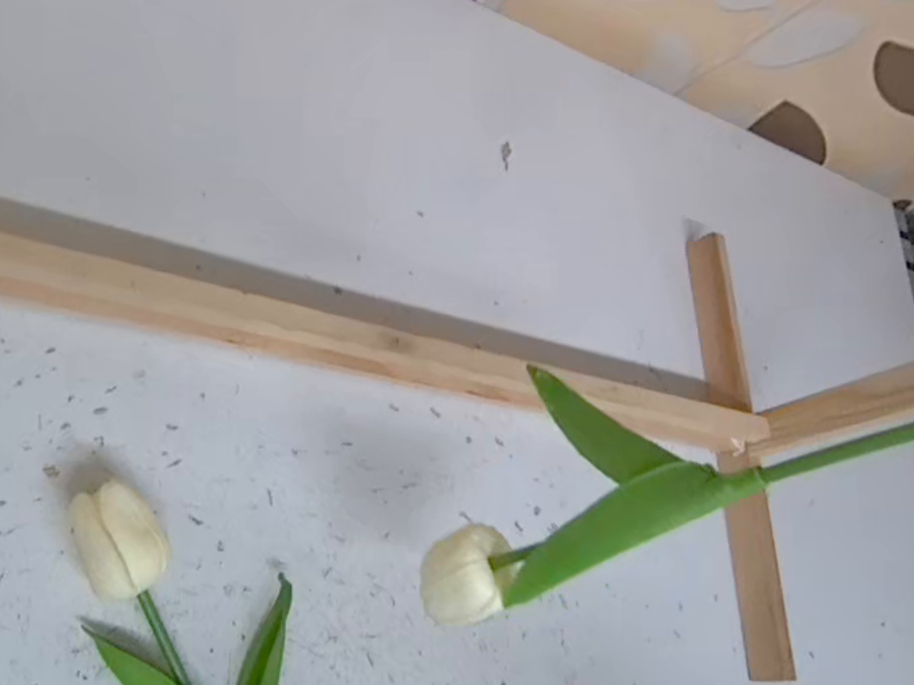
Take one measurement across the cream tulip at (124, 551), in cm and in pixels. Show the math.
Actual size ≈ 4.0 cm
Edge pixels: (95, 493), (144, 591)
Size in pixels = √((144 − 95)² + (591 − 493)²) = 110 px
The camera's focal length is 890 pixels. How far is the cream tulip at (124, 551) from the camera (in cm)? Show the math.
Depth = focal length × actual size ÷ size in pixels = 890 × 4.0 ÷ 110 = 32.4 cm
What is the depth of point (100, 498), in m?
0.35
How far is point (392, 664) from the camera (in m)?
0.42
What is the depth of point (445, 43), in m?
0.57
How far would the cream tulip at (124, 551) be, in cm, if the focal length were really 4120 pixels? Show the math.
Depth = focal length × actual size ÷ size in pixels = 4120 × 4.0 ÷ 110 = 149.8 cm
